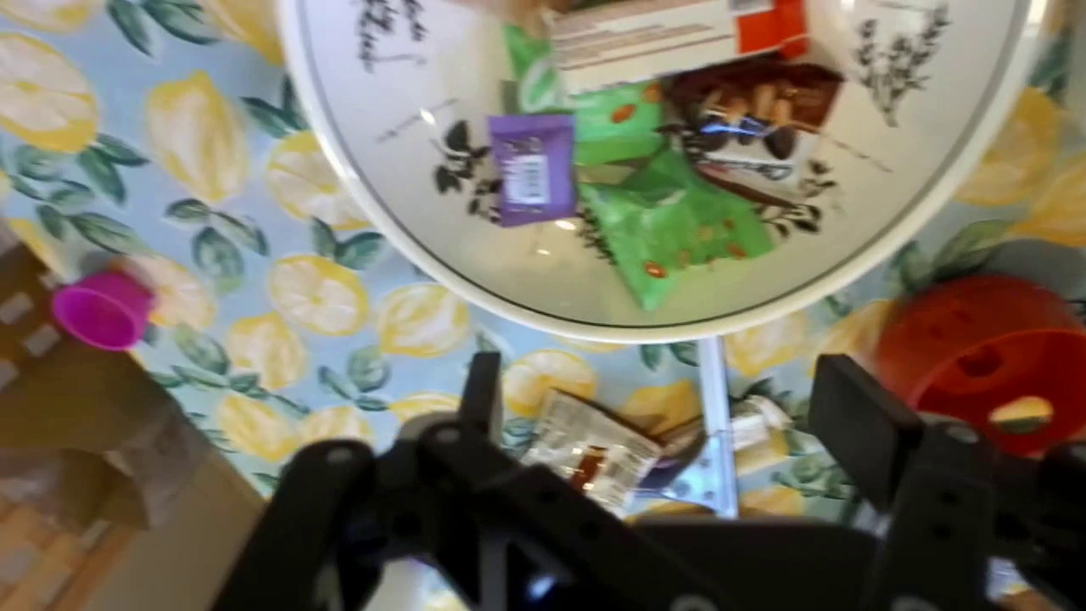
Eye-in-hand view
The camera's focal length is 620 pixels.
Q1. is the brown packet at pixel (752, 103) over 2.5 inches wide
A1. yes

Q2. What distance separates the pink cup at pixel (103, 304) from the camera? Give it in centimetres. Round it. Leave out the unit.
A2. 45

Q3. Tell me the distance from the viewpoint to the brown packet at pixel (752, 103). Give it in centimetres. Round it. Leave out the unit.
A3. 32

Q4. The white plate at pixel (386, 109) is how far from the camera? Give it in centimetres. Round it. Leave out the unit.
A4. 33

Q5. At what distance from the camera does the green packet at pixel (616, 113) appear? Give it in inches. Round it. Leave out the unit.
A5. 13

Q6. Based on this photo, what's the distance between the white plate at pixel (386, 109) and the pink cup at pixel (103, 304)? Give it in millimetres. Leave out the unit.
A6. 283

